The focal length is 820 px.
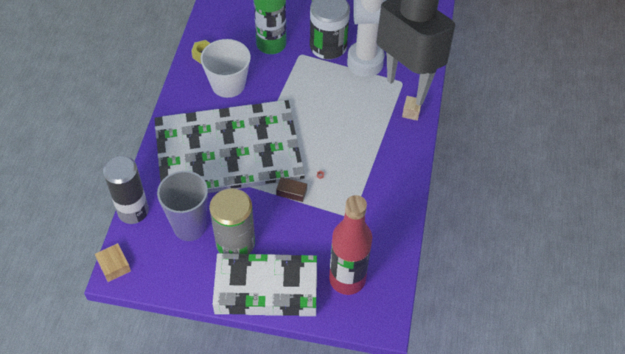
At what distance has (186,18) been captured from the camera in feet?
9.547

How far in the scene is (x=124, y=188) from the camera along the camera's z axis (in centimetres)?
130.5

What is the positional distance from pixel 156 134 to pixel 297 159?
0.853 ft

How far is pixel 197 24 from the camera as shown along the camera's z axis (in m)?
1.659

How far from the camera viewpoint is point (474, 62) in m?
2.817

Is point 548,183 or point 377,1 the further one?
point 548,183

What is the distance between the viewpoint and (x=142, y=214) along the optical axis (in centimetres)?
138.8

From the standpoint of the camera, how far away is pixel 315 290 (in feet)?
4.248

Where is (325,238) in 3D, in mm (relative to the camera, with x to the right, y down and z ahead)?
(22, 104, 1391)

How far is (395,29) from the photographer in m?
1.028

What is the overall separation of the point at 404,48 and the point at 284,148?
0.491 metres

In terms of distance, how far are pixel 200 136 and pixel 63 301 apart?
104.1 cm

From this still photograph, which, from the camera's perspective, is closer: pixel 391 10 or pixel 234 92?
pixel 391 10

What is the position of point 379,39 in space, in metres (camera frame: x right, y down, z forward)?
(0.086, -0.177, 1.063)

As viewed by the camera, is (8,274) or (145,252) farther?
(8,274)

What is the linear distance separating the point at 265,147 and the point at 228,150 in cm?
6.6

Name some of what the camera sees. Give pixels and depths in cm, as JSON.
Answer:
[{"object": "cup", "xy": [184, 198], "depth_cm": 137.8}]

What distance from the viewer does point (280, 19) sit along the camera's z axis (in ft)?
5.083
